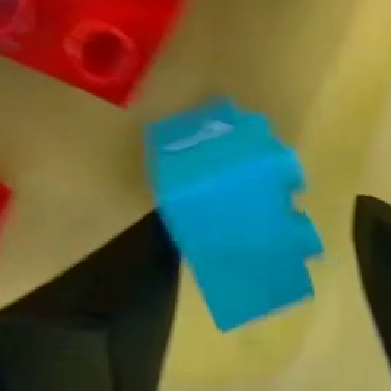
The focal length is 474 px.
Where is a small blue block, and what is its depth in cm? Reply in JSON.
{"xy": [233, 218], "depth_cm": 8.0}
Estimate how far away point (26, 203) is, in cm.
10.5
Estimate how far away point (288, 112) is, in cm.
10.9
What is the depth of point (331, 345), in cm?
14.4
